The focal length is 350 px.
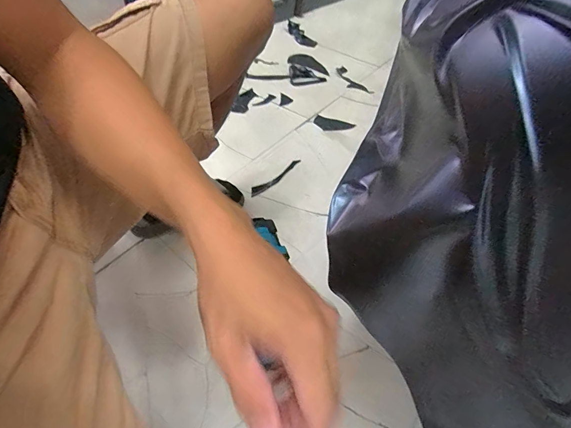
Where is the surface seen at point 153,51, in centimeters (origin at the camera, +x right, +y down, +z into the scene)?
(-15.6, -19.2, 41.1)

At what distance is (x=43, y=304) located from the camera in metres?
0.330

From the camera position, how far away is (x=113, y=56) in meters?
0.269

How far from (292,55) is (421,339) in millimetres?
1593

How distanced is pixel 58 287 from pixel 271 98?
1.030m

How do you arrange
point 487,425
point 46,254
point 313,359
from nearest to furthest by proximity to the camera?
point 313,359, point 487,425, point 46,254

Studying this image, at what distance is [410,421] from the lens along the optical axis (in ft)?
1.781

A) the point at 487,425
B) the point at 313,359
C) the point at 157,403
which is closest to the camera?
the point at 313,359

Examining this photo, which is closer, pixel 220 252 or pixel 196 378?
pixel 220 252

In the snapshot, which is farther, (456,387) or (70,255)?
(70,255)

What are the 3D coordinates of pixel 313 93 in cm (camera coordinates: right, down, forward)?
(10.4, -45.2, 131.3)

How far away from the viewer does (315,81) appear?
4.553 ft

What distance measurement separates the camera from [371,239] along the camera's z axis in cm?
21.1

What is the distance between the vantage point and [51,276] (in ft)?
1.116

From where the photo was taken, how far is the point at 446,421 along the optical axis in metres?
0.205

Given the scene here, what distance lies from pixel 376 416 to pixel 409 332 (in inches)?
16.45

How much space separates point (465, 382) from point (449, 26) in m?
0.184

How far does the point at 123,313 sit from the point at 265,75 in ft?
3.578

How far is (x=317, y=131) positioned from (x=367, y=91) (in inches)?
14.99

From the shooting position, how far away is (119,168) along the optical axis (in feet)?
0.798

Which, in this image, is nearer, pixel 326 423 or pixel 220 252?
pixel 326 423

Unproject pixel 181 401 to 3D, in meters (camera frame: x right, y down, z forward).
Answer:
(-0.157, 0.284, 0.525)

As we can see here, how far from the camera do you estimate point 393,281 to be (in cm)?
20.6
